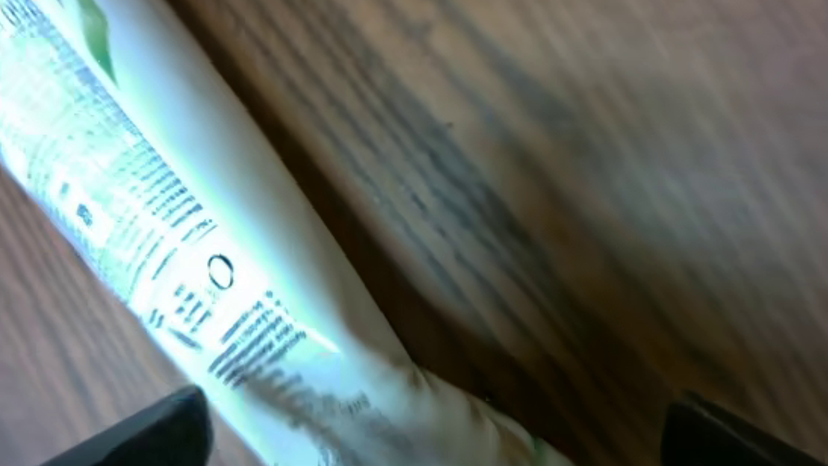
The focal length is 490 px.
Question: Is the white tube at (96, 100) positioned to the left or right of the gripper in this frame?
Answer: left

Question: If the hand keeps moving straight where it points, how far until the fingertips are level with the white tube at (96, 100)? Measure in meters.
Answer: around 0.03 meters

